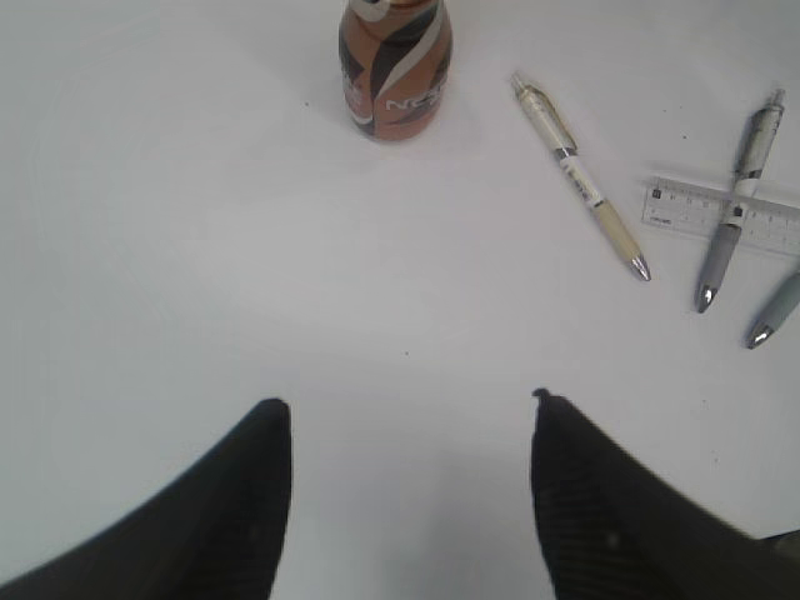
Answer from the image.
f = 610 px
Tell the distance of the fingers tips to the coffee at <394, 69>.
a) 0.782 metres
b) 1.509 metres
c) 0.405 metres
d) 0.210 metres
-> d
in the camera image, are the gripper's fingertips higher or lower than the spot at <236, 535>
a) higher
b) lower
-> a
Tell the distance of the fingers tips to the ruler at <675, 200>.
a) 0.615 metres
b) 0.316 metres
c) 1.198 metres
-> b
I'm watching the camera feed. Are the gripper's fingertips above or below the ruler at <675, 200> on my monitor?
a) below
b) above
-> a
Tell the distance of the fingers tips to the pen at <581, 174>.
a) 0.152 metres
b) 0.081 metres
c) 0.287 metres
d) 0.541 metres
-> c
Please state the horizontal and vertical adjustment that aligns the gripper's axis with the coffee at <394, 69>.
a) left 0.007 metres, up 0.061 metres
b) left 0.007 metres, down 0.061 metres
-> a
